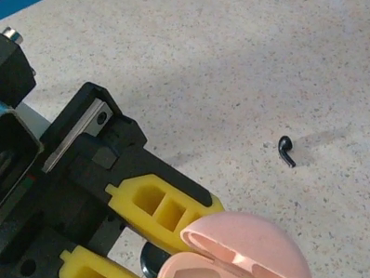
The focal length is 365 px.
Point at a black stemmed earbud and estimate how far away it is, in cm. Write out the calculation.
Position in the image: (285, 150)
Opposite edges: (283, 135), (288, 166)
Size in the image = sqrt((288 - 283)^2 + (166 - 135)^2) = 31 px
Physical size ≈ 3.0 cm
Depth = focal length * physical size / size in the image = 365 * 3.0 / 31 = 35.3 cm
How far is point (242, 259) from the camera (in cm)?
11.4
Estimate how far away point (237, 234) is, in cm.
11.4
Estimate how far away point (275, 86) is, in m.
0.421
